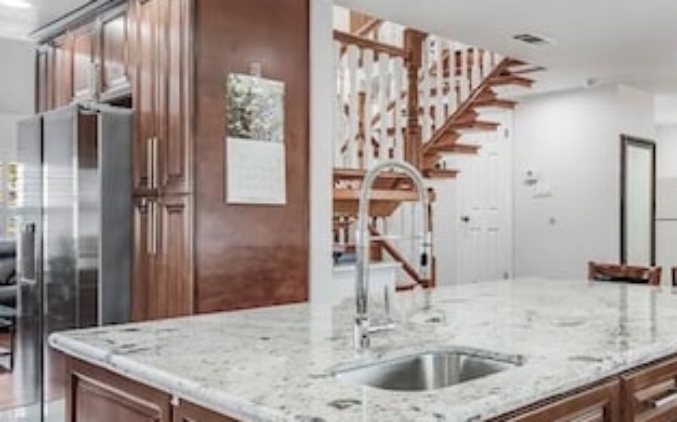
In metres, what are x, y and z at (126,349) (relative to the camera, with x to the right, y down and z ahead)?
(-0.50, 0.34, 1.80)

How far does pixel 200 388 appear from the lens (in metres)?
1.39

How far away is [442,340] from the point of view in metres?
1.82

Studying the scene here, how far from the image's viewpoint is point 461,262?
770 centimetres

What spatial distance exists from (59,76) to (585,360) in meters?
4.73

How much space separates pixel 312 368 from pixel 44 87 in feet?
15.6

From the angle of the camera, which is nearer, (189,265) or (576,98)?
(189,265)

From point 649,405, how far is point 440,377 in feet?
1.75

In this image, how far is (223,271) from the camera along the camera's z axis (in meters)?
3.81

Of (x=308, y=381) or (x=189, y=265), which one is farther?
(x=189, y=265)

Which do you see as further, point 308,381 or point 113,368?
point 113,368

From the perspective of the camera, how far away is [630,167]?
6867mm

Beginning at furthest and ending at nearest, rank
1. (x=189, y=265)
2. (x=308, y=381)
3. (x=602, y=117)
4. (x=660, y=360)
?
(x=602, y=117) > (x=189, y=265) > (x=660, y=360) > (x=308, y=381)

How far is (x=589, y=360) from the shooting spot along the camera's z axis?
1.49m

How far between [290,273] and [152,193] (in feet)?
2.73

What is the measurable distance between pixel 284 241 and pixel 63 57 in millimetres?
2304

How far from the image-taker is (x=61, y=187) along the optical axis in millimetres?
4168

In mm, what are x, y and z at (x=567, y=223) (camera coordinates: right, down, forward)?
(2327, 123, 6933)

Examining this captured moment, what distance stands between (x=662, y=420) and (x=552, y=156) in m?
5.74

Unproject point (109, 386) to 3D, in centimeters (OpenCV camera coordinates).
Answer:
(-54, 43, 179)

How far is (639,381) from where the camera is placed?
160 centimetres

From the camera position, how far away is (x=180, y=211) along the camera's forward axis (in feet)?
12.5

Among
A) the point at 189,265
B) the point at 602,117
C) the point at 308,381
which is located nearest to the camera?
the point at 308,381
